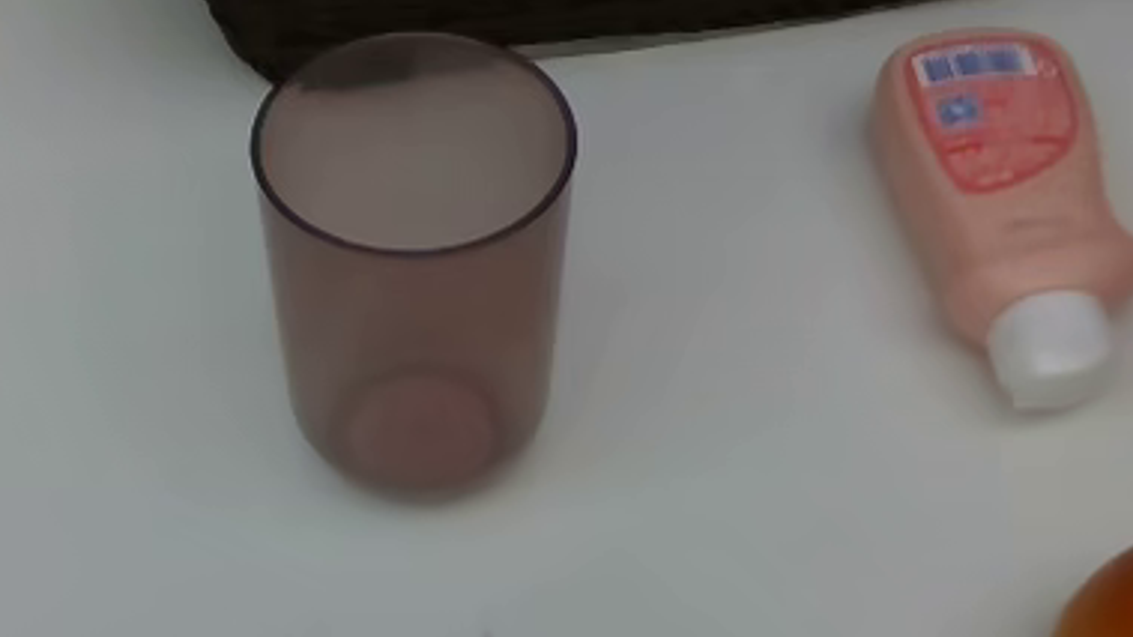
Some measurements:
To fit around the mauve cup, the fingers should spread 62 millimetres.
The mauve cup at (417, 261) and the pink tube at (996, 207) are 169 millimetres apart.
Looking through the camera, the mauve cup is about 357 millimetres away.
The z-distance from the camera to the pink tube is 443 millimetres.
The span of the mauve cup along its longest direction is 106 millimetres.
